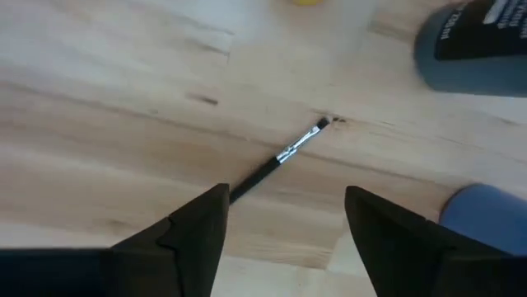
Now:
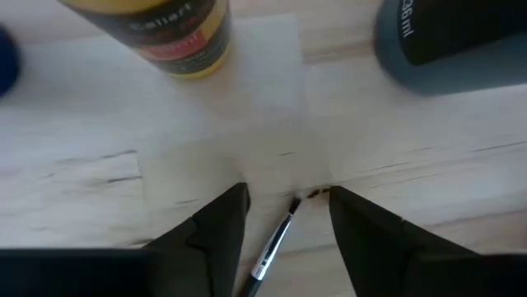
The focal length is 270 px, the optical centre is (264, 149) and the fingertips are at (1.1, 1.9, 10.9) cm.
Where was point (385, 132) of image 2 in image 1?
[392, 99]
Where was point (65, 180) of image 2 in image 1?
[176, 32]
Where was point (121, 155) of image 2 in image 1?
[222, 32]
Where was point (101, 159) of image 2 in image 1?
[207, 28]
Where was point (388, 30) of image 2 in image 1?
[430, 31]
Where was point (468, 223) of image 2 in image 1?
[412, 180]
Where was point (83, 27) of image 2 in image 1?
out of view
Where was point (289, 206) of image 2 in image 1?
[317, 122]
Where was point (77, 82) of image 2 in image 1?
out of view
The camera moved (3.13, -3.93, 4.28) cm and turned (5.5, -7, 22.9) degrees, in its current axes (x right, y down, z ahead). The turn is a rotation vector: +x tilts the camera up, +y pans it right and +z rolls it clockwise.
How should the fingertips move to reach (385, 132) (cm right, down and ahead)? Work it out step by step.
Same point in image 1: (392, 99)
Lens distortion: small
With the camera's turn undone = (392, 99) rotated by (-5.5, 7, -22.9) degrees = (404, 68)
Shift in y = 68 − 132 = -64 px
Pixels from centre = 68 − 149 = -81 px
Depth = (focal length × move down − pixels from centre × move ahead) ÷ shift = (270 × (-3.93) − (-81) × 4.28) ÷ (-64) = (-1061.1 − (-346.68)) ÷ (-64) = -714.42 ÷ (-64) = 11.2 cm
Right of the camera = (x − centre x) × depth ÷ focal length = (385 − 264) × 11.2 ÷ 270 = 5.0 cm
Down from the camera = (y − centre y) × depth ÷ focal length = (132 − 149) × 11.2 ÷ 270 = -0.7 cm
From the fingertips = (right, down, depth) − fingertips = (5.0, -0.7, 11.2) − (1.1, 1.9, 10.9) = (3.9, -2.6, 0.3) cm
Would closing now pinch that exact spot? no
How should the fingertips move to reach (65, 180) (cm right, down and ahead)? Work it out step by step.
Same point in image 1: (176, 32)
Lens distortion: small
With the camera's turn undone = (176, 32) rotated by (-5.5, 7, -22.9) degrees = (182, 99)
Shift in x = 182 − 65 = 117 px
Pixels from centre = 182 − 264 = -82 px
Depth = (focal length × move right − pixels from centre × move ahead) ÷ shift = (270 × 3.13 − (-82) × 4.28) ÷ 117 = (845.1 − (-350.96)) ÷ 117 = 1196.06 ÷ 117 = 10.2 cm
Right of the camera = (x − centre x) × depth ÷ focal length = (65 − 264) × 10.2 ÷ 270 = -7.5 cm
Down from the camera = (y − centre y) × depth ÷ focal length = (180 − 149) × 10.2 ÷ 270 = 1.2 cm
From the fingertips = (right, down, depth) − fingertips = (-7.5, 1.2, 10.2) − (1.1, 1.9, 10.9) = (-8.6, -0.7, -0.7) cm
Would closing now pinch that exact spot? no
